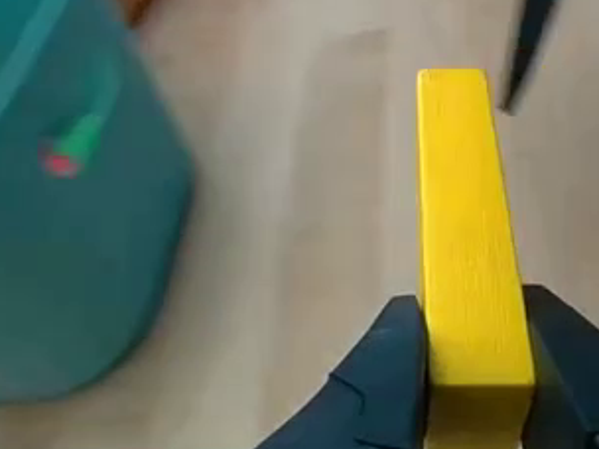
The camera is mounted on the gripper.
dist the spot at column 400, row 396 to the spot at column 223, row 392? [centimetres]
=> about 19.7 cm
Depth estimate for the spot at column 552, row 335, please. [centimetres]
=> about 8.1 cm
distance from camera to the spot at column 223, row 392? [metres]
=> about 0.256 m
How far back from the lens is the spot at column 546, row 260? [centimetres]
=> about 23.1 cm
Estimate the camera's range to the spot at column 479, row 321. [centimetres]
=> about 8.8 cm
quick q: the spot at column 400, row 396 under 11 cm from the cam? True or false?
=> true
